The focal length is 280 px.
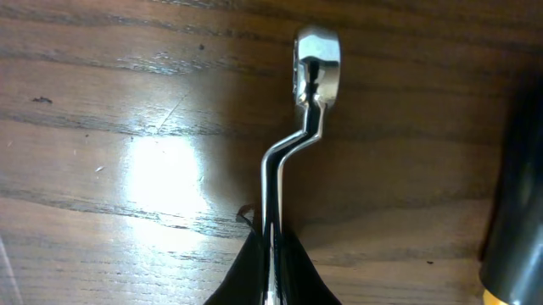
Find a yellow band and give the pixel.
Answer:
[494,298]

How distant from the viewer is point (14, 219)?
0.303 feet

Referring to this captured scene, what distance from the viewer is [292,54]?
2.77 inches

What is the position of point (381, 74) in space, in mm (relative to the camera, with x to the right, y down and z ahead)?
(30, -20, 73)

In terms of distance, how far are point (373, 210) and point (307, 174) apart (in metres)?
0.027

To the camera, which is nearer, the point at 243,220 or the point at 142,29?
the point at 142,29

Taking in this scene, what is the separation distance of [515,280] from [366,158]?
62 millimetres

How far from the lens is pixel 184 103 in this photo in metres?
0.076

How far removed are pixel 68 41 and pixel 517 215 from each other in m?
0.133

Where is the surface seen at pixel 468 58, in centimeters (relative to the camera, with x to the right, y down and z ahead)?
(5.2, -2.4, 7.1)

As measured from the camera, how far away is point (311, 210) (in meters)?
0.091

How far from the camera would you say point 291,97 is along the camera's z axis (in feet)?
0.246

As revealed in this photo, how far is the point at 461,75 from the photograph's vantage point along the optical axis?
2.86 inches

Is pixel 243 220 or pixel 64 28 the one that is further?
pixel 243 220

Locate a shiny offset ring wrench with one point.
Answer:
(316,59)

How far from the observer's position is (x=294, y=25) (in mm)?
67

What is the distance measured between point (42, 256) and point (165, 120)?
0.074 metres

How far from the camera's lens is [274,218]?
0.090 metres
